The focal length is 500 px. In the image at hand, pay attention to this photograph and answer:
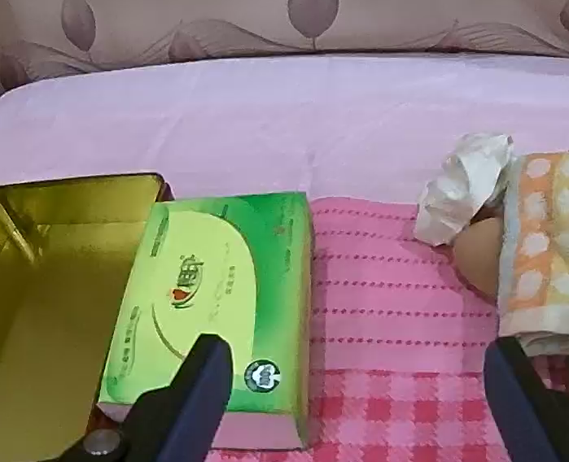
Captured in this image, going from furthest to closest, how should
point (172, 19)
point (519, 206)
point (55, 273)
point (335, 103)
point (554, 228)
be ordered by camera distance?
point (172, 19)
point (335, 103)
point (55, 273)
point (519, 206)
point (554, 228)

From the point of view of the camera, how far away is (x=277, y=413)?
7.99 inches

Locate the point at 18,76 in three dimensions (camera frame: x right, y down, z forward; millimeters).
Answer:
(-383, -209, 610)

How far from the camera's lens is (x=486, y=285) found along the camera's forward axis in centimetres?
27.6

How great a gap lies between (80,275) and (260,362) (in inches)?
7.81

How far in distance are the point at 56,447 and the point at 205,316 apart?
0.143m

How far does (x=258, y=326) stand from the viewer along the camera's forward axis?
22.7 centimetres

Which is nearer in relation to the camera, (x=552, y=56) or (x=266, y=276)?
(x=266, y=276)

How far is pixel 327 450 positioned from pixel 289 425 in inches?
1.71

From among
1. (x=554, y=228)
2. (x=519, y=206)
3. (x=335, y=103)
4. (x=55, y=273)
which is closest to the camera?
(x=554, y=228)

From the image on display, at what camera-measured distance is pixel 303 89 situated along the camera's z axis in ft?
1.521

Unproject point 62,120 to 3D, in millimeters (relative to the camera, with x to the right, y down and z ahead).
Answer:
(-251, -118, 508)

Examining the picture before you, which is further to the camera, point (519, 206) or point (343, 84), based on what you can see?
point (343, 84)

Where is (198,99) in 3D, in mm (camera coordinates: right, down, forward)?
(-88, -129, 483)

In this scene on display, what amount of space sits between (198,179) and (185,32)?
20.6 centimetres

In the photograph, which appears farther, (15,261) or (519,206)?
(15,261)

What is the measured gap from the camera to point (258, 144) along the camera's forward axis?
16.56 inches

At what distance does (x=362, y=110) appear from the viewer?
1.408ft

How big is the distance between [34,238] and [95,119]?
16.5 cm

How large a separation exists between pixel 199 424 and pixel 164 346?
133mm

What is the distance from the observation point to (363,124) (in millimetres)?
418

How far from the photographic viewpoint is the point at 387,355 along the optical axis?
27.2 centimetres

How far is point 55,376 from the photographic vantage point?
0.298m
